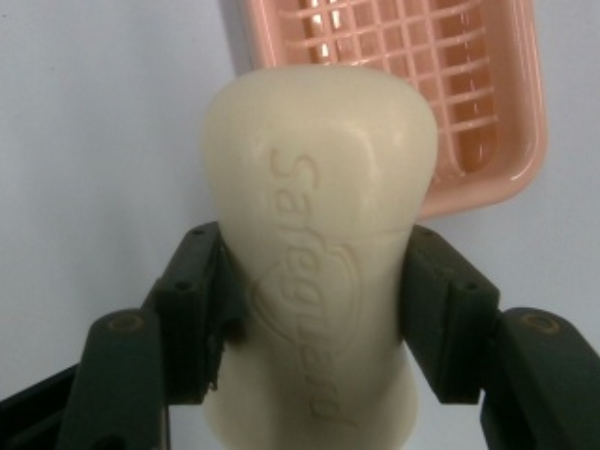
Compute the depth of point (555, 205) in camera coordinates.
179 millimetres

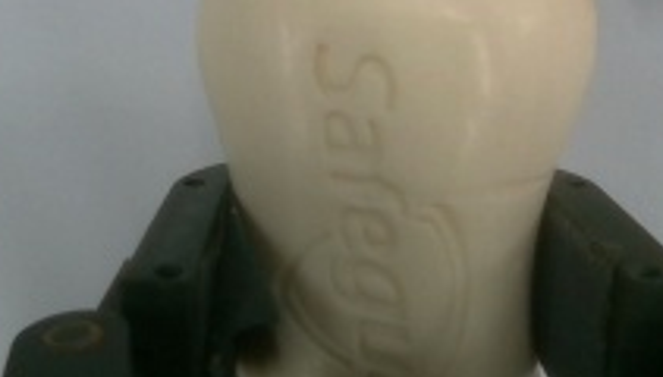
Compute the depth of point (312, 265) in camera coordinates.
81 millimetres

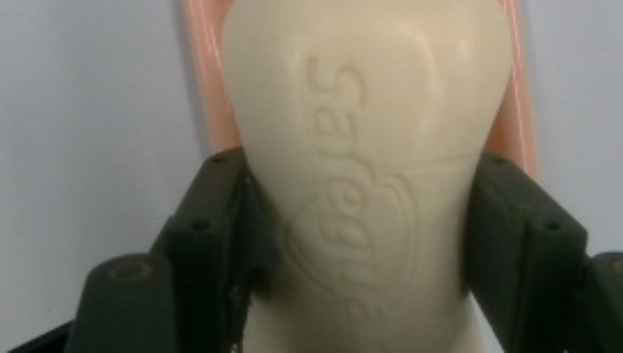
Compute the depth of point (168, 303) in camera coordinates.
63 millimetres

